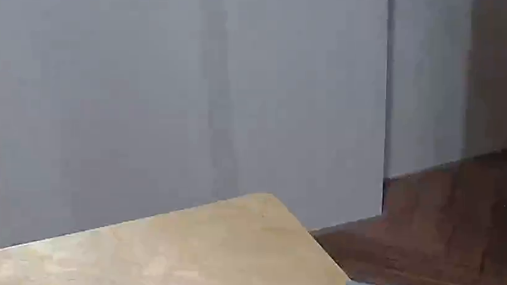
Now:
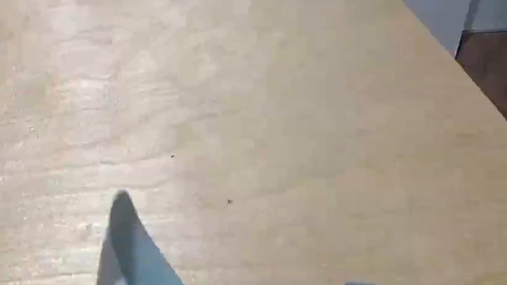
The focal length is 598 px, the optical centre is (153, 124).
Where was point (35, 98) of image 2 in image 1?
out of view
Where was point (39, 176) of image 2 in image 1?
out of view
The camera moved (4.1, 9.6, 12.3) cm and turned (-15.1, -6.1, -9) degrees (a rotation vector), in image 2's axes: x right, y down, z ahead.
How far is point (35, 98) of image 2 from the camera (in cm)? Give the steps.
Same point in image 1: out of view, so can't triangulate
Estimated depth: about 30.6 cm
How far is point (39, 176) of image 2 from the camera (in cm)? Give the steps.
Same point in image 1: out of view, so can't triangulate
Estimated depth: about 25.8 cm
